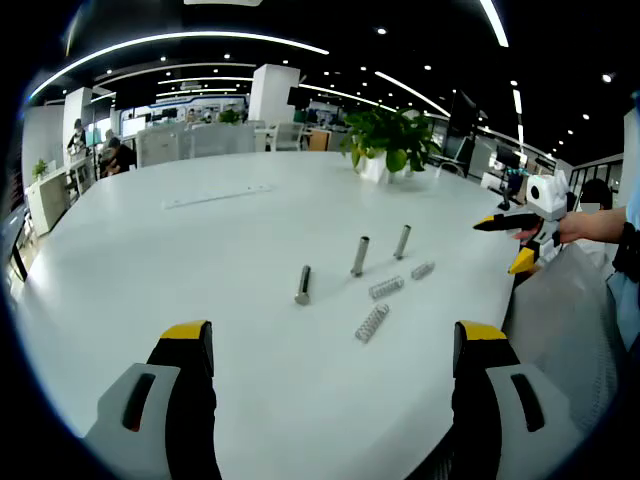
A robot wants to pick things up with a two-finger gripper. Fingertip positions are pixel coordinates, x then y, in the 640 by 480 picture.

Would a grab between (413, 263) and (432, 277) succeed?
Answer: Yes

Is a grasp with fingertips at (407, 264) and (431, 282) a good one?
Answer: Yes

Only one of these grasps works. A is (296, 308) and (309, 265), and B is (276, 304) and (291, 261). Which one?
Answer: A

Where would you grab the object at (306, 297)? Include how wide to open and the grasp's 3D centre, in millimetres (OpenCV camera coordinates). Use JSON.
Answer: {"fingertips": [[292, 282], [317, 287]], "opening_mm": 32, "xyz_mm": [-28, 62, 251]}

